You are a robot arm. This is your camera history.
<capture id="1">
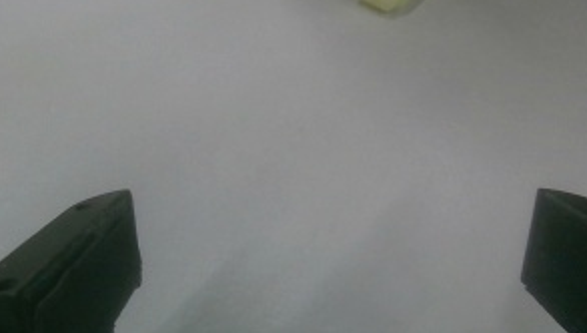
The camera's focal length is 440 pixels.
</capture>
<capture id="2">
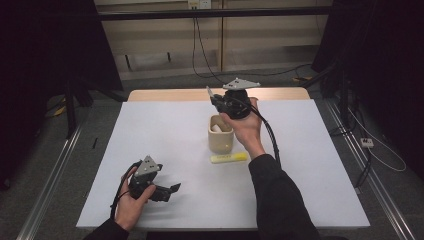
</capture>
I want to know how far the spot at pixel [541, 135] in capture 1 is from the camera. 170 mm
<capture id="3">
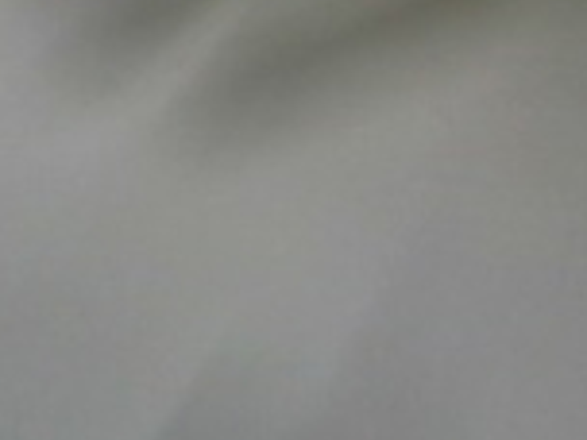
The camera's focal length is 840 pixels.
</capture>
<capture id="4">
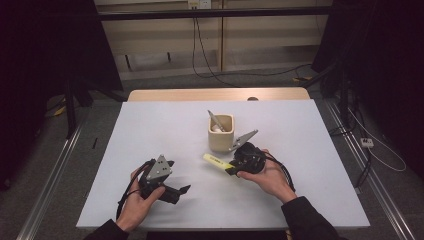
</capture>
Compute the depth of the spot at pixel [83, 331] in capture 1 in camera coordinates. 68 mm
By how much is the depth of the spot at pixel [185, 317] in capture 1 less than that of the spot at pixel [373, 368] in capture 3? 33 mm
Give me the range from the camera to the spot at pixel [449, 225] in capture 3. 175 mm
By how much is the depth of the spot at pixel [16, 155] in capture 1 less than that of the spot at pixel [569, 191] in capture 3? 27 mm
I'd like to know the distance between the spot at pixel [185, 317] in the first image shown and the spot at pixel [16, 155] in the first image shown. 88 mm
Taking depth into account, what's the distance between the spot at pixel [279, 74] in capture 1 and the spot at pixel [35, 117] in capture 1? 96 mm
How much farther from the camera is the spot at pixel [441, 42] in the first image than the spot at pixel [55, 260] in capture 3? 31 mm
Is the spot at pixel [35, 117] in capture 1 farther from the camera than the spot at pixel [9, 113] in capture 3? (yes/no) no
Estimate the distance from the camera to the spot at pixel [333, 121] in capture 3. 191 mm
